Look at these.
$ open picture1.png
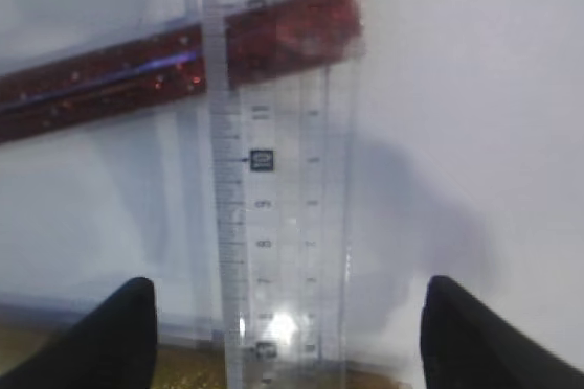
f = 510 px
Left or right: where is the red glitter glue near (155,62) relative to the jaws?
Left
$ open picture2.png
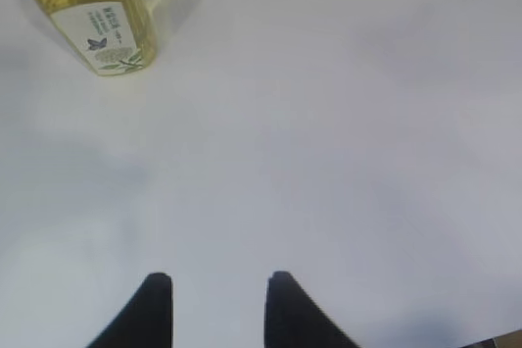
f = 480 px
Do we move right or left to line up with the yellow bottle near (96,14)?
Left
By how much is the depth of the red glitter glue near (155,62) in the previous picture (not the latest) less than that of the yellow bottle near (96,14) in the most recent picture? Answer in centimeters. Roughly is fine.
20 centimeters
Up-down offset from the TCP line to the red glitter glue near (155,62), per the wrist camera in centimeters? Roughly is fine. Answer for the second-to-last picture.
6 centimeters up
